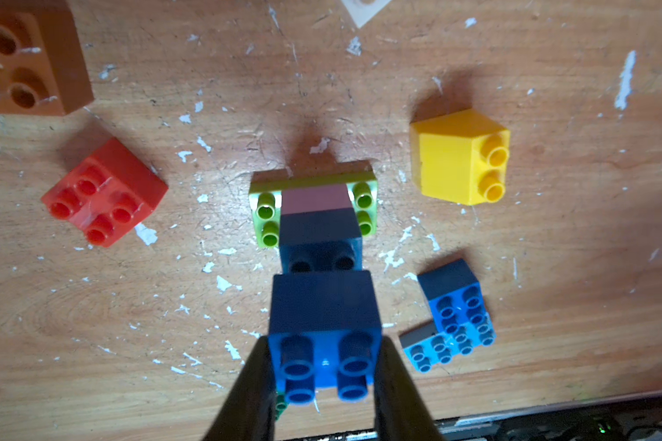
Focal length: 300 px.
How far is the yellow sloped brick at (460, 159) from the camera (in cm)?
13.4
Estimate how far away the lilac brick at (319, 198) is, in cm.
13.4
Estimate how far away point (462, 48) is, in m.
0.13
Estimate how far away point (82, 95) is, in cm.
11.6
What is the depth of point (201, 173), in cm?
14.4
